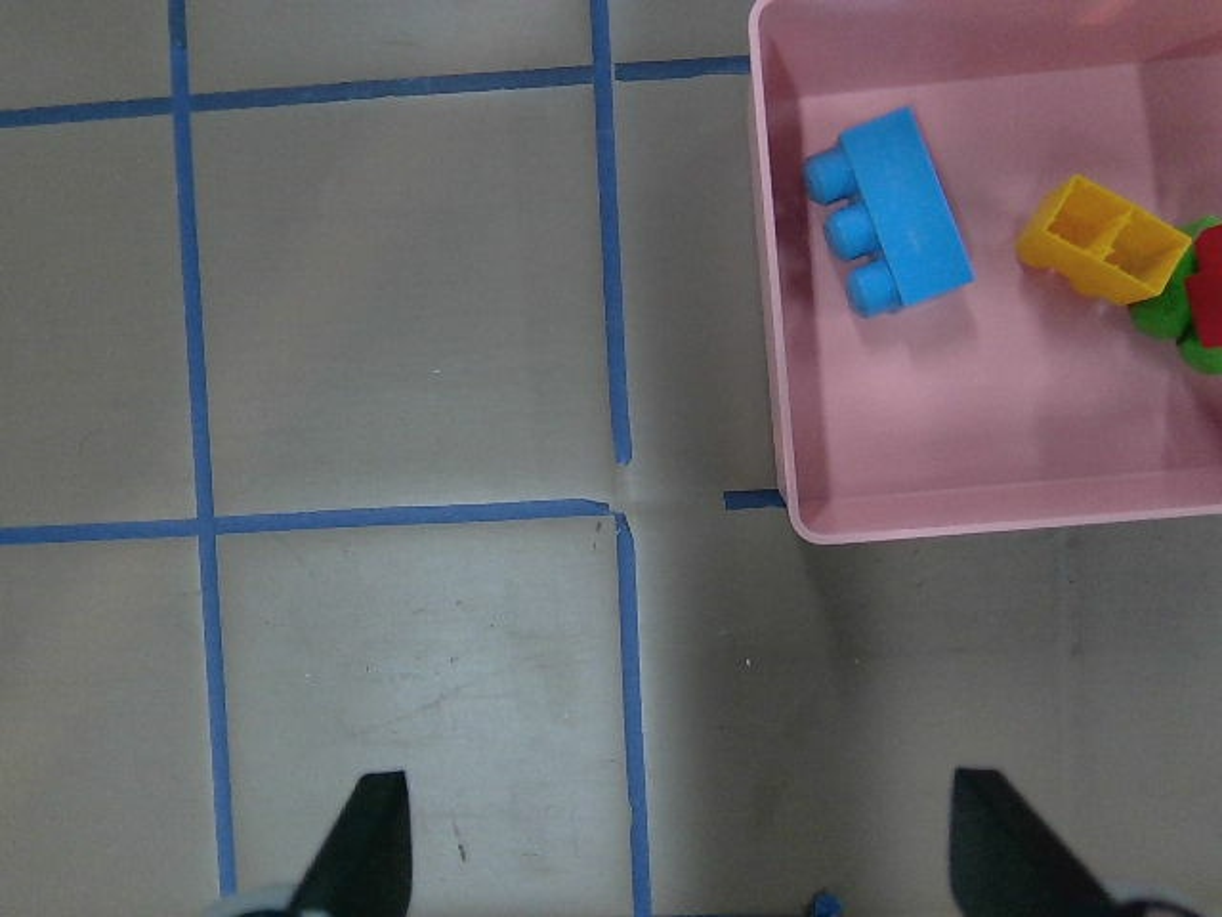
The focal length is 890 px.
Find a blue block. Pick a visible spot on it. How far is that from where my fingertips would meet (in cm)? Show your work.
Where the fingertips would meet: pixel (684, 779), depth ≈ 16.0 cm
Blue block: pixel (890, 207), depth ≈ 44.9 cm
Forward = object depth - fingertip depth = 44.9 - 16.0 = 28.9 cm
Right of the fingertips ≈ 12.7 cm
Down from the fingertips ≈ -18.7 cm
Distance = √(forward² + right² + down²) = √(28.9² + 12.7² + (-18.7)²) = 36.7 cm
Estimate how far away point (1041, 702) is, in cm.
48.9
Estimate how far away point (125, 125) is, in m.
0.505
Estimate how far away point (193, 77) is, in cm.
50.2
